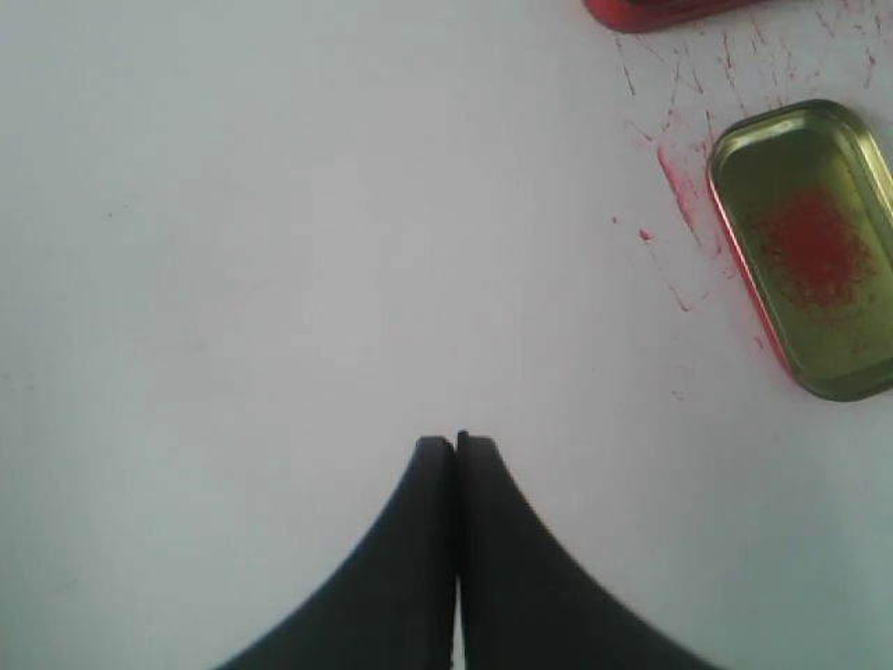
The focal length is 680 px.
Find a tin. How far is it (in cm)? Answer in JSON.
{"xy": [801, 184], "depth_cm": 32.6}
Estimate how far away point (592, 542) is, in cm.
28.8
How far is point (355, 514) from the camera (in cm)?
28.0
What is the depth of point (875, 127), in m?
0.335
